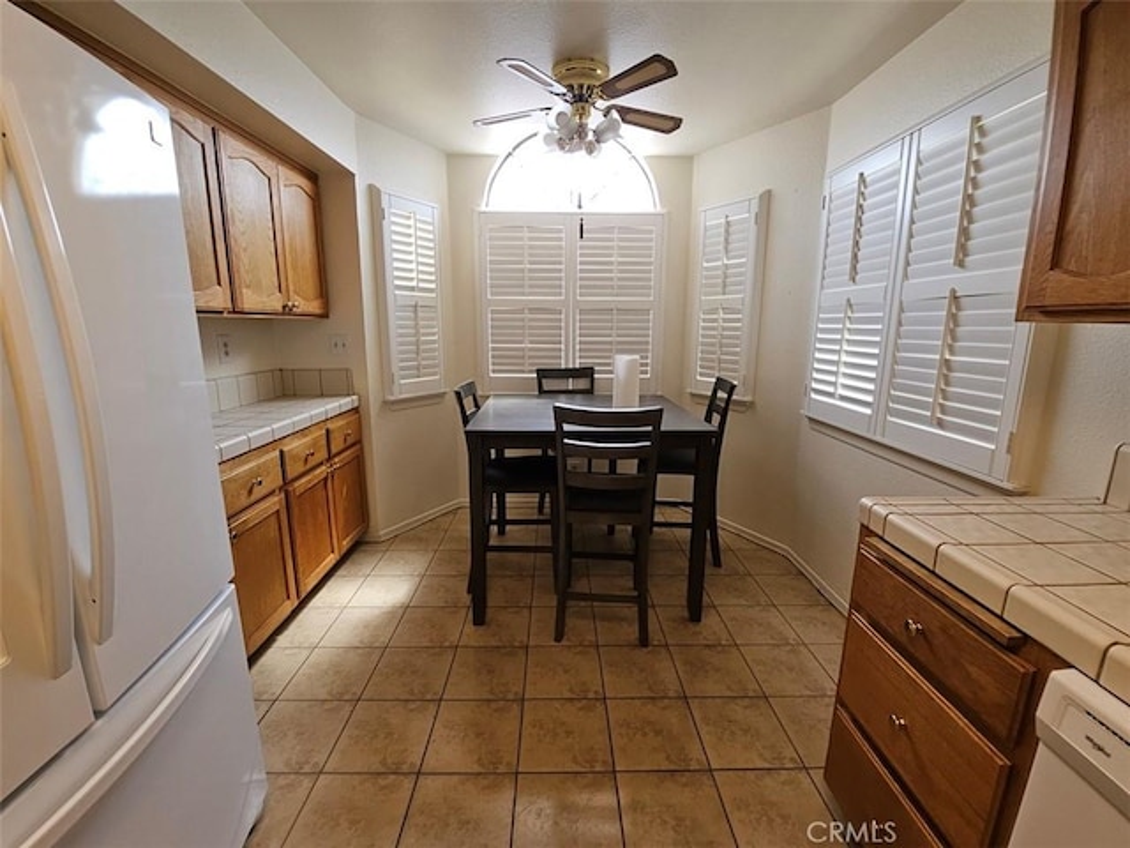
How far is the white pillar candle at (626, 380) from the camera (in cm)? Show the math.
Edge pixels: (626, 354), (625, 407)
Actual size ~ 27.9 cm
Apparent size = sqrt((626 - 625)**2 + (407 - 354)**2) = 53 px
Focal length ~ 500 px
Depth = focal length * actual size / apparent size = 500 * 27.9 / 53 = 263.2 cm
